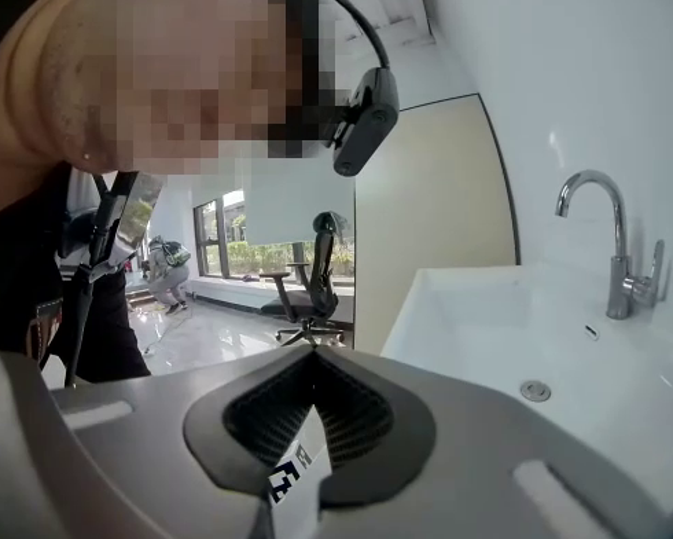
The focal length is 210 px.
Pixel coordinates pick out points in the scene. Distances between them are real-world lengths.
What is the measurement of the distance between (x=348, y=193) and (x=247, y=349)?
74.02 inches

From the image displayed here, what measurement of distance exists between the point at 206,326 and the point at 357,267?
2.33 m

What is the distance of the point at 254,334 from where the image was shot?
7.272ft

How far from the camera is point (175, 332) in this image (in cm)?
226.7

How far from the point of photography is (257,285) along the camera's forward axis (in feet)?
8.75

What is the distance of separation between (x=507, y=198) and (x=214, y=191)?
12.452 feet

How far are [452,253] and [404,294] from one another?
339 mm

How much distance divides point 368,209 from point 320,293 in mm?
727

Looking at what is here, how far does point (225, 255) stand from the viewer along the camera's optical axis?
329.5 cm

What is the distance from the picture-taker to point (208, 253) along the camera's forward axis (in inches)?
139.38

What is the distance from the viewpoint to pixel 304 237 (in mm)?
2318

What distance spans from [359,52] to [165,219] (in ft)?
16.02

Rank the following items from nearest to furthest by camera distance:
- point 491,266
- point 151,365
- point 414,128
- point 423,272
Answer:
point 423,272
point 491,266
point 414,128
point 151,365

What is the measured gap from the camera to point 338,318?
2129mm

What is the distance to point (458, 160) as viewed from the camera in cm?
97.8

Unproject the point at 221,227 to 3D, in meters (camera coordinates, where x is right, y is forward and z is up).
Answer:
(-1.980, 3.194, 0.695)

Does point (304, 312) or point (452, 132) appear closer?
point (452, 132)

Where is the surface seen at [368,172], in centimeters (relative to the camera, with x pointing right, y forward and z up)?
(21.6, 123.2, 61.8)

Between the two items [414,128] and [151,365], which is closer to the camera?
[414,128]

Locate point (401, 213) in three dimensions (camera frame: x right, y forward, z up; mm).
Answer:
(380, 1141, 315)

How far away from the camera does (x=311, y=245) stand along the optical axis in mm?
2442

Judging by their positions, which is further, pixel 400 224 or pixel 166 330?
pixel 166 330

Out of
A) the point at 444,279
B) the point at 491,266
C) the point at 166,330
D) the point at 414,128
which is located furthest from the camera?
the point at 166,330
